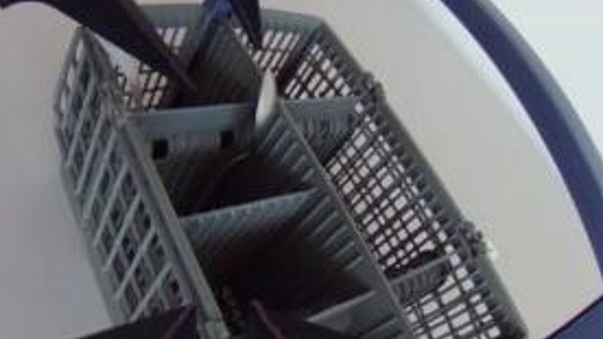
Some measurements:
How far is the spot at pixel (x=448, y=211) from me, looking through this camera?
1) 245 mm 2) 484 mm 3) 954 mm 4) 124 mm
1
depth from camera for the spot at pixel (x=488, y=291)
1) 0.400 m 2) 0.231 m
2
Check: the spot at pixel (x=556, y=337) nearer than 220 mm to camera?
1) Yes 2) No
1
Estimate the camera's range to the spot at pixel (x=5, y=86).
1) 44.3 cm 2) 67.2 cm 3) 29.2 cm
3
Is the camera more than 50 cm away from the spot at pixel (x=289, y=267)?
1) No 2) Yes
1
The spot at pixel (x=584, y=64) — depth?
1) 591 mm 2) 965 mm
1
